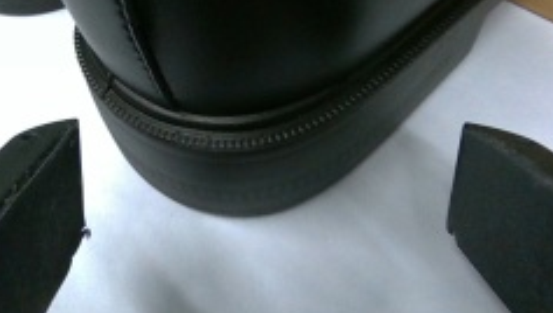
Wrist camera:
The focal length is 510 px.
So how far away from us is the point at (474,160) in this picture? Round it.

~4 inches

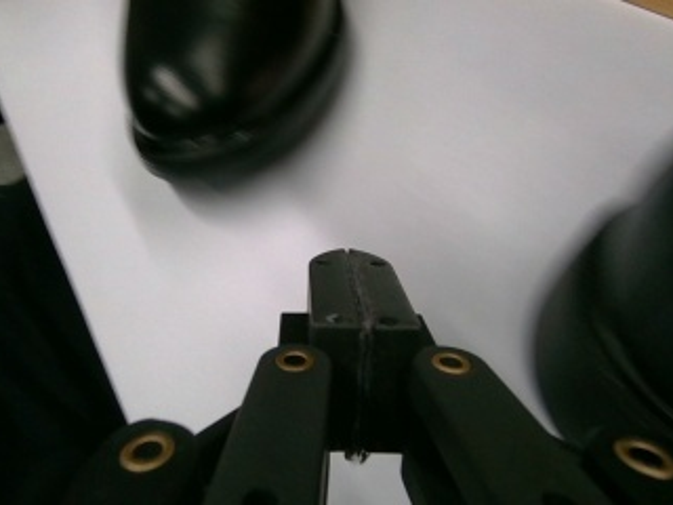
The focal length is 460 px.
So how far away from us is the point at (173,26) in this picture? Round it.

~7 inches

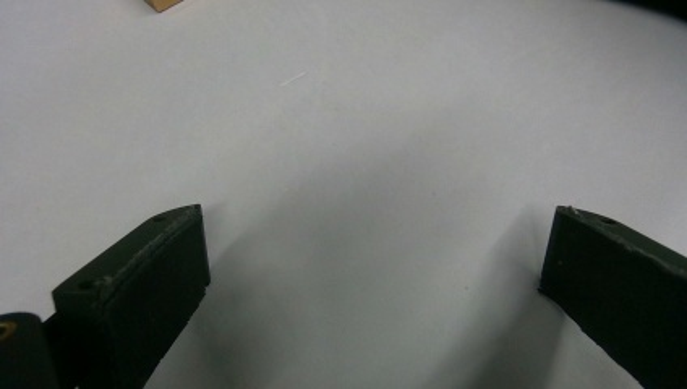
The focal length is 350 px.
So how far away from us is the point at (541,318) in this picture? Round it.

~4 inches

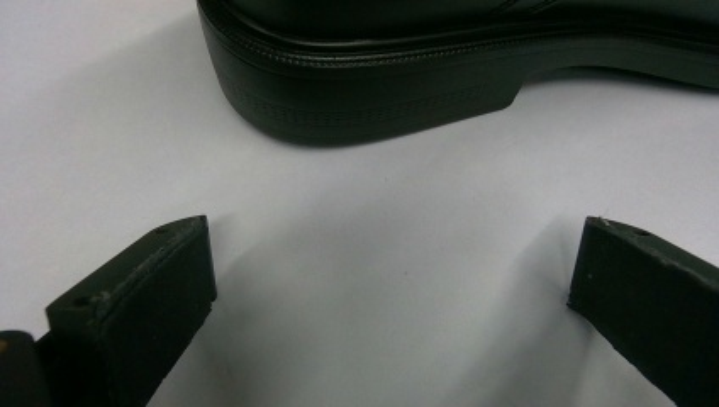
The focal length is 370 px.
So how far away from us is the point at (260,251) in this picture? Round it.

~4 inches

